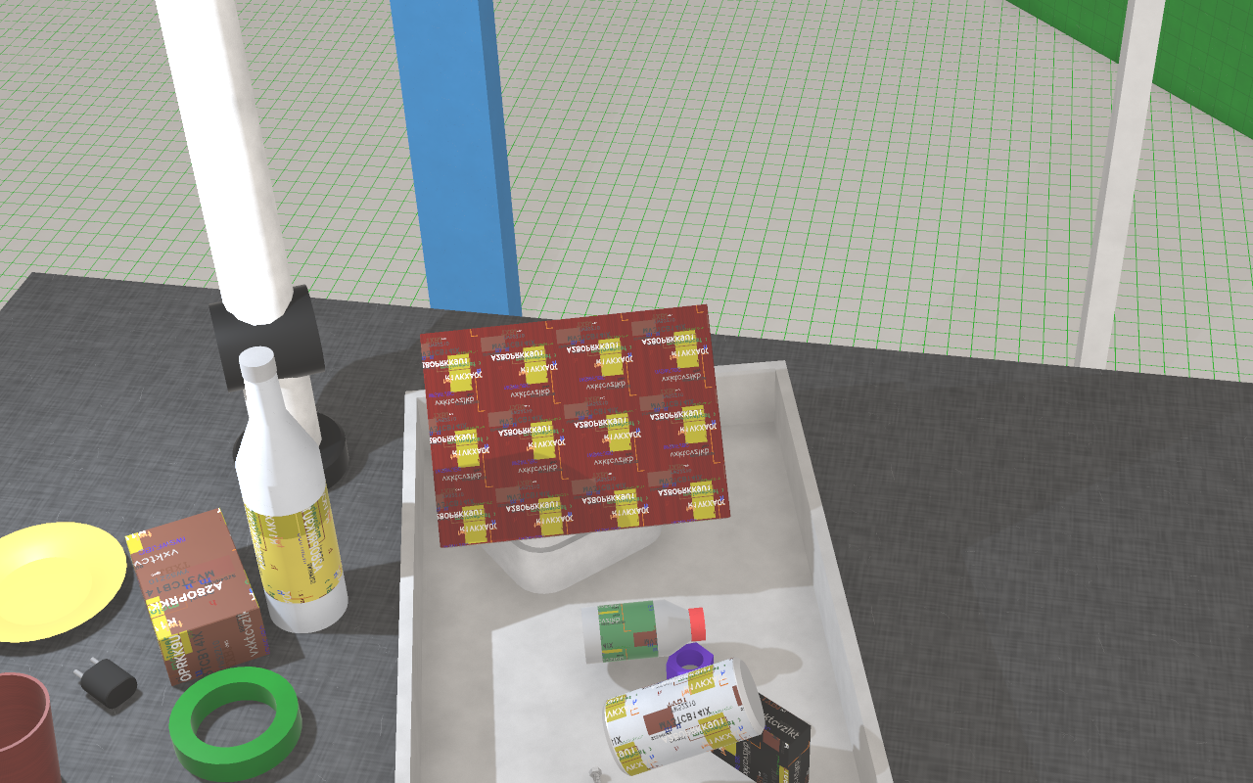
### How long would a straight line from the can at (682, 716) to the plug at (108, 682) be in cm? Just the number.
55

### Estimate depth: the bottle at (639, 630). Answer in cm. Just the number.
157

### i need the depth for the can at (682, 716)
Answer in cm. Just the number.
142

